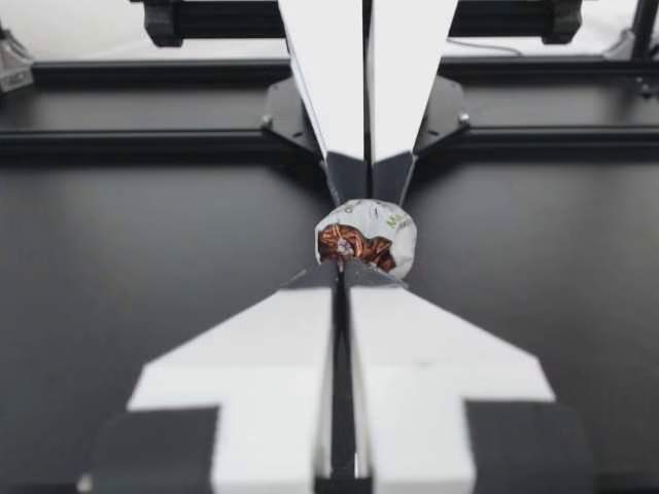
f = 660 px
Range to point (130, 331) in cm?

Approximately 45.1 centimeters.

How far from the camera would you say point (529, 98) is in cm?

Approximately 69.9 centimeters.

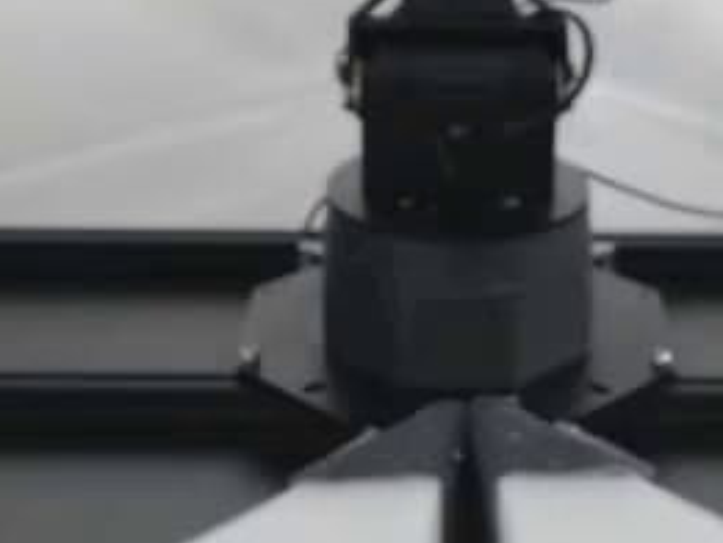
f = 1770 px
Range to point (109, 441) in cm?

Approximately 79.3 centimeters.

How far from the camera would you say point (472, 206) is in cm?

Approximately 76.5 centimeters.

